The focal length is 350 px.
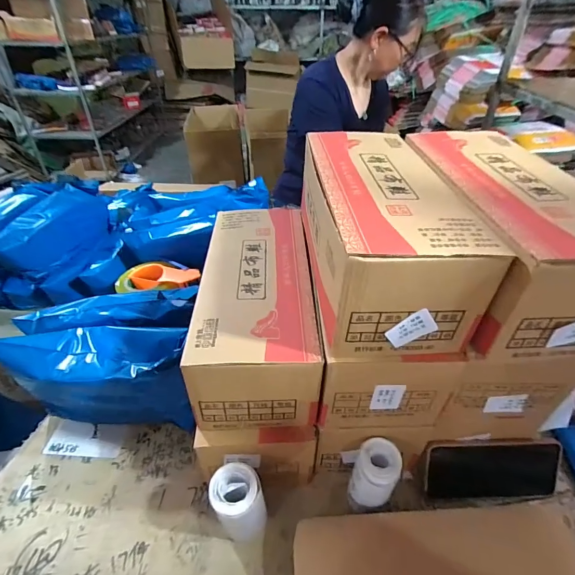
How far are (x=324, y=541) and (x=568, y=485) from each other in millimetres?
330

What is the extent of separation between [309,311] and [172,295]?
284 millimetres

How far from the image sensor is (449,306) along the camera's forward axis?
11.33 inches

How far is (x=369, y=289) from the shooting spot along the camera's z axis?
0.880 feet

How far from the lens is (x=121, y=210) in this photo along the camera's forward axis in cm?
89.0

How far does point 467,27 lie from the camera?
2.12 m

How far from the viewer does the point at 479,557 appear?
34.3 cm

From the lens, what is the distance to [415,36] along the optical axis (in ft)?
3.36

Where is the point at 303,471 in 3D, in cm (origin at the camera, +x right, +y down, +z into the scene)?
(1.9, 21.6, 41.2)

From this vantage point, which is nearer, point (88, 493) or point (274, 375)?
point (274, 375)

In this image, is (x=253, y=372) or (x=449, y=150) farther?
(x=449, y=150)

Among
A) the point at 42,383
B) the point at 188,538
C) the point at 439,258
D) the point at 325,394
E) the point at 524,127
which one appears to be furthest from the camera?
the point at 524,127

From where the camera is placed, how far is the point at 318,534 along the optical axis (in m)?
0.36

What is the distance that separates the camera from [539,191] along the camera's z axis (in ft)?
1.09

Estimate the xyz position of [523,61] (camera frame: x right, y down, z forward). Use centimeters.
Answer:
(131.0, -125.5, 194.6)

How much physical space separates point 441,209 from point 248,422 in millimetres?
280

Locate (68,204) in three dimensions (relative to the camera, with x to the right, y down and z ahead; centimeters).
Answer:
(-50.6, -19.3, 81.2)

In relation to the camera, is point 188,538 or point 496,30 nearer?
point 188,538

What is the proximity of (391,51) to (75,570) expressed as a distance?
1.33m

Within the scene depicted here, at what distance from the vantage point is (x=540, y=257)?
0.25 metres

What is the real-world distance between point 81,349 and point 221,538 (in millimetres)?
294

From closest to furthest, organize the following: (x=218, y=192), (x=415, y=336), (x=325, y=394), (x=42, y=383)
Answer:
(x=415, y=336), (x=325, y=394), (x=42, y=383), (x=218, y=192)

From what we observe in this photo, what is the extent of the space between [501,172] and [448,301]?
0.595 ft
